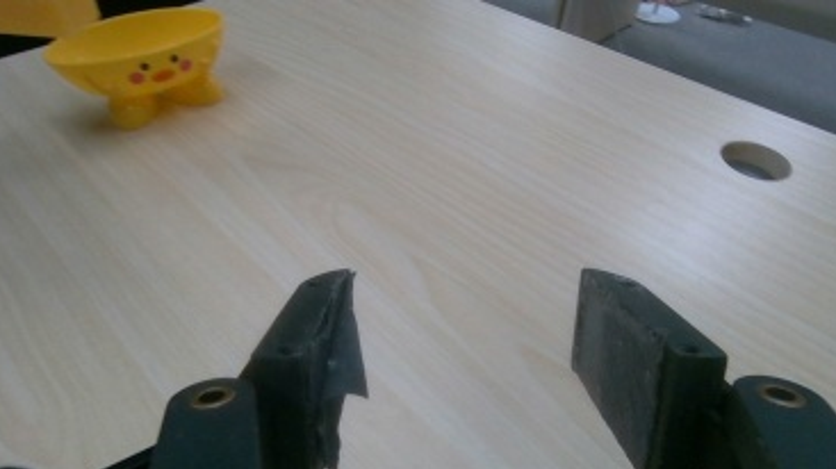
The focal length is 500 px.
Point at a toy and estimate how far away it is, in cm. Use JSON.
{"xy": [137, 58], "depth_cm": 33.9}
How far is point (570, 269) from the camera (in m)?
0.291
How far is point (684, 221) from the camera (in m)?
0.321
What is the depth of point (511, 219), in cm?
31.8
